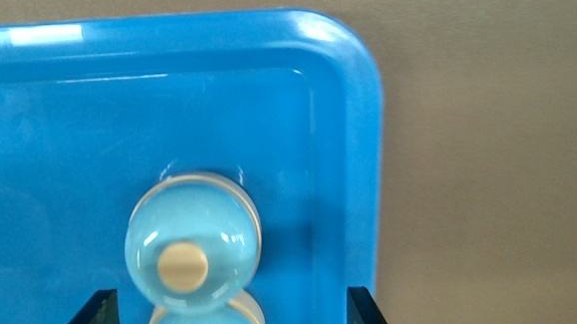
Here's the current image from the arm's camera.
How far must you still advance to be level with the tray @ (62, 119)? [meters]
About 0.029m along the axis.

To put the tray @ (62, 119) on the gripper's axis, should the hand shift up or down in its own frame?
Move up.

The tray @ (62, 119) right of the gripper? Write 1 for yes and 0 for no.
0

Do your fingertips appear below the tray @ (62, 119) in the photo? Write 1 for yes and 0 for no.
1.

